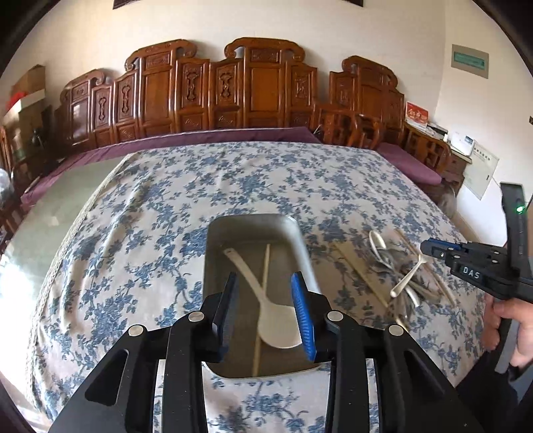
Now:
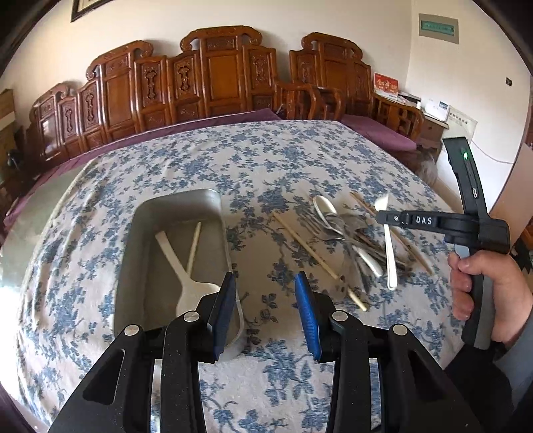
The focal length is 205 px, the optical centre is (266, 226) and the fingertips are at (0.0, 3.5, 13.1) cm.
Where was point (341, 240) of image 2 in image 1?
[389, 273]
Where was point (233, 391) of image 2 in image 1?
[306, 402]
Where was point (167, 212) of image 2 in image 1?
[239, 230]
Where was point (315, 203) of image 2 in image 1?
[370, 237]
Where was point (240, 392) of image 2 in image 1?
[313, 402]
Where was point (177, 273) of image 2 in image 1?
[256, 294]
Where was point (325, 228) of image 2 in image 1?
[377, 261]
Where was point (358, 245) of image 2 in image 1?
[402, 278]
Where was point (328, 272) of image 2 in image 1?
[380, 301]
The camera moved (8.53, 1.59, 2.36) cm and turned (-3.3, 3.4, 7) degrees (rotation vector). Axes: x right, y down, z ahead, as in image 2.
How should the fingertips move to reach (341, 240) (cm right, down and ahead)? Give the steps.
In image 1: (389, 273)
Lens distortion: too large to triangulate
Depth ≈ 28.0 cm
Right of the camera ≈ 10.7 cm
Down from the camera ≈ 2.0 cm
Offset = (right, down, depth) − fingertips = (10.7, 2.0, 28.0) − (0.0, 3.5, 13.1) = (10.7, -1.5, 14.9) cm
Would the fingertips close on that exact spot? no
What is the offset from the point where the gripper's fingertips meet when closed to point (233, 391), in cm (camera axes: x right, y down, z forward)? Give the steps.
In image 1: (306, 402)
Lens distortion: too large to triangulate
Depth ≈ 14.4 cm
Right of the camera ≈ -3.1 cm
Down from the camera ≈ 15.4 cm
Offset = (right, down, depth) − fingertips = (-3.1, 15.4, 14.4) − (0.0, 3.5, 13.1) = (-3.1, 11.9, 1.3) cm
Would the fingertips close on that exact spot? no
